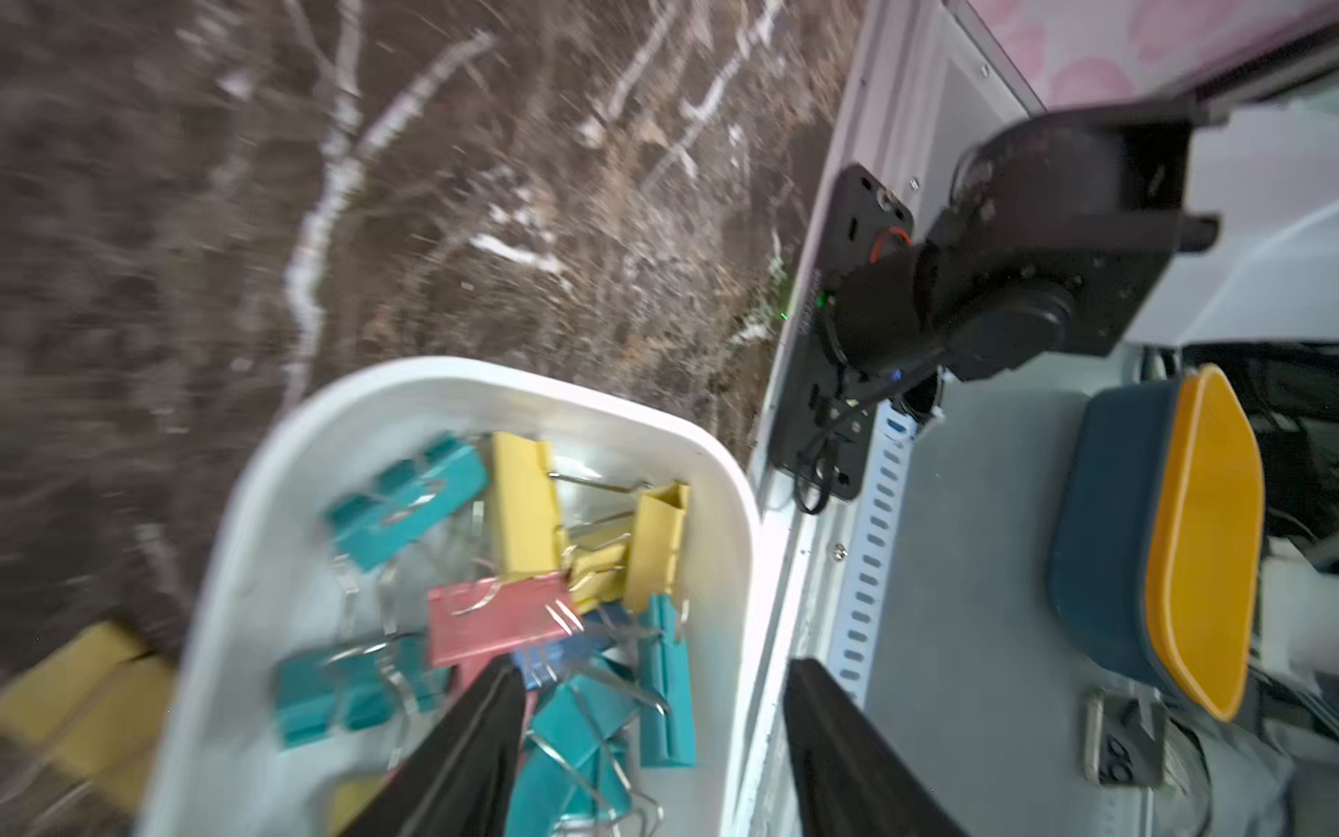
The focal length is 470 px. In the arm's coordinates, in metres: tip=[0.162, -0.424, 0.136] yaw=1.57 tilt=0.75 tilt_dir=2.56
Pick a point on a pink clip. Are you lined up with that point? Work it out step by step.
Pink clip: pixel (527, 614)
Going straight down, the gripper lands at: (544, 594)
Offset right in the picture ≈ -0.006 m
Offset up in the picture ≈ -0.006 m
Picture right, in the arm's axes = (cos(yaw), sin(yaw)) = (cos(1.57), sin(1.57)) = (0.001, 1.000)
Picture up, in the arm's axes = (-sin(yaw), cos(yaw)) = (-1.000, 0.001)
Move = offset right · picture right + offset up · picture up = -0.006 · (0.001, 1.000) + (-0.006) · (-1.000, 0.001) = (0.006, -0.006) m
Goal = tip + move = (0.162, -0.424) + (0.006, -0.006) = (0.168, -0.430) m
Distance to move = √(0.006² + (-0.006)²) = 0.008 m
Lined up (within 0.02 m)? 0.008 < 0.02, so yes
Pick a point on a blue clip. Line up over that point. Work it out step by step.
Blue clip: pixel (314, 681)
Going straight down, the gripper lands at: (544, 594)
Offset right in the picture ≈ -0.071 m
Offset up in the picture ≈ -0.022 m
Picture right, in the arm's axes = (cos(yaw), sin(yaw)) = (cos(1.57), sin(1.57)) = (0.001, 1.000)
Picture up, in the arm's axes = (-sin(yaw), cos(yaw)) = (-1.000, 0.001)
Move = offset right · picture right + offset up · picture up = -0.071 · (0.001, 1.000) + (-0.022) · (-1.000, 0.001) = (0.022, -0.071) m
Goal = tip + move = (0.162, -0.424) + (0.022, -0.071) = (0.184, -0.495) m
Distance to move = √(0.022² + (-0.071)²) = 0.074 m
Lined up before the move (within 0.02 m)? 0.074 ≥ 0.02, so no
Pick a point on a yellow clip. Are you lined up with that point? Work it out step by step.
Yellow clip: pixel (662, 507)
Going straight down, the gripper lands at: (544, 594)
Offset right in the picture ≈ 0.047 m
Offset up in the picture ≈ 0.029 m
Picture right, in the arm's axes = (cos(yaw), sin(yaw)) = (cos(1.57), sin(1.57)) = (0.001, 1.000)
Picture up, in the arm's axes = (-sin(yaw), cos(yaw)) = (-1.000, 0.001)
Move = offset right · picture right + offset up · picture up = 0.047 · (0.001, 1.000) + 0.029 · (-1.000, 0.001) = (-0.029, 0.047) m
Goal = tip + move = (0.162, -0.424) + (-0.029, 0.047) = (0.133, -0.377) m
Distance to move = √((-0.029)² + 0.047²) = 0.055 m
Lined up (within 0.02 m)? 0.055 ≥ 0.02, so no
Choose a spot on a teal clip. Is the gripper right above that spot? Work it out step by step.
Teal clip: pixel (425, 486)
Going straight down, the gripper lands at: (544, 594)
Offset right in the picture ≈ -0.042 m
Offset up in the picture ≈ 0.037 m
Picture right, in the arm's axes = (cos(yaw), sin(yaw)) = (cos(1.57), sin(1.57)) = (0.001, 1.000)
Picture up, in the arm's axes = (-sin(yaw), cos(yaw)) = (-1.000, 0.001)
Move = offset right · picture right + offset up · picture up = -0.042 · (0.001, 1.000) + 0.037 · (-1.000, 0.001) = (-0.037, -0.042) m
Goal = tip + move = (0.162, -0.424) + (-0.037, -0.042) = (0.125, -0.466) m
Distance to move = √((-0.037)² + (-0.042)²) = 0.056 m
Lined up (within 0.02 m)? 0.056 ≥ 0.02, so no
